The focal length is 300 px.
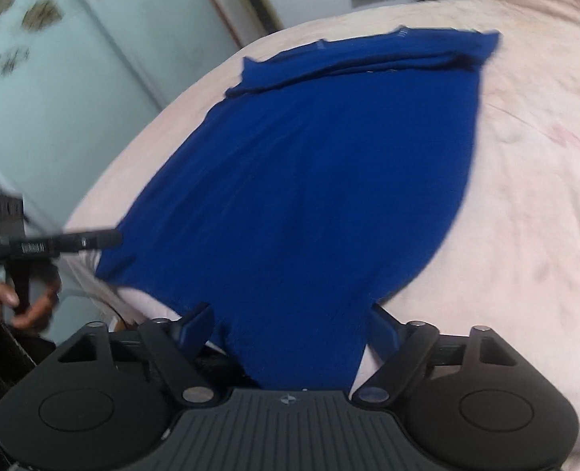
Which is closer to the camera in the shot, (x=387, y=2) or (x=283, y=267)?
(x=283, y=267)

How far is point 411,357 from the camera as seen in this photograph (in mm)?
72

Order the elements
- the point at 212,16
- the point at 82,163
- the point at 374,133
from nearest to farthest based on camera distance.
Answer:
1. the point at 374,133
2. the point at 82,163
3. the point at 212,16

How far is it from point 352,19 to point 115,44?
3.008ft

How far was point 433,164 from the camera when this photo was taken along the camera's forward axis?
0.20m

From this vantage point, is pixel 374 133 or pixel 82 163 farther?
pixel 82 163

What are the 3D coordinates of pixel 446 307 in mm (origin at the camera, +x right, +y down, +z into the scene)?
(81, 37, 136)

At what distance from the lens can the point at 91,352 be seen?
0.07 m

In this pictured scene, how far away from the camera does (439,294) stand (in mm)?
142

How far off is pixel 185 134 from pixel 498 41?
52.3cm

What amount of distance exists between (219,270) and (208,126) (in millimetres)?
291

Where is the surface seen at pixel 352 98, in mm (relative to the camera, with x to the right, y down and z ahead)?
(70, -155, 305)

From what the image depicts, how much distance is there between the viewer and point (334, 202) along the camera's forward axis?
214mm

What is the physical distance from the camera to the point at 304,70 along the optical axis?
407 millimetres

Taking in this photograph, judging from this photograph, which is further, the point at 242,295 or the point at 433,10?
the point at 433,10

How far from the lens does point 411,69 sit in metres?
0.30

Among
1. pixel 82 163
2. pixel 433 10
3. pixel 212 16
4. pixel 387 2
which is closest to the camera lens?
pixel 433 10

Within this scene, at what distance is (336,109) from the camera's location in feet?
0.99

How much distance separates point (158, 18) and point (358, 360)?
5.067 ft

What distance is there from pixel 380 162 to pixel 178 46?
140.3 centimetres

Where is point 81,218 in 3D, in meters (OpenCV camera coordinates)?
(-0.417, -0.035, 0.489)

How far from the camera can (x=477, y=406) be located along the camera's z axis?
1.83 inches

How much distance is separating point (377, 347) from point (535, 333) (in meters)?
0.08
